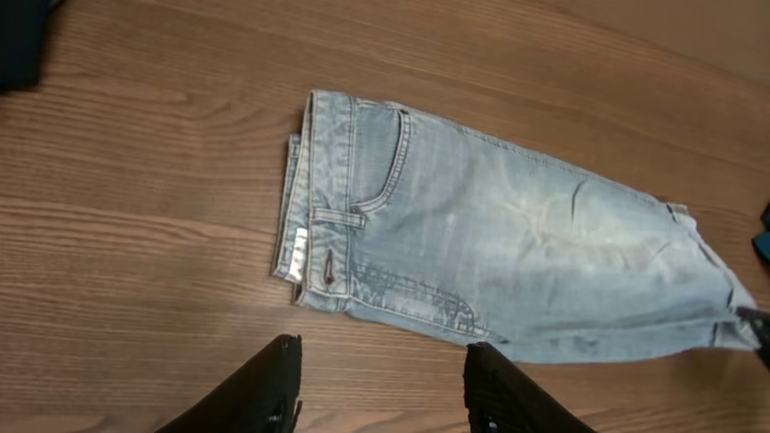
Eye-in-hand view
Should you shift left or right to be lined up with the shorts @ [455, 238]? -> right
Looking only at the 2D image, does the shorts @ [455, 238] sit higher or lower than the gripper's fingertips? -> higher
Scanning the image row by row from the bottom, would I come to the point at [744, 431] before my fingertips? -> yes
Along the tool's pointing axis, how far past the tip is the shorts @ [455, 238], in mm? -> 280 millimeters
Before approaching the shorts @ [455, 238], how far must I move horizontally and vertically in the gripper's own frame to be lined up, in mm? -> right 70 millimeters, down 124 millimeters
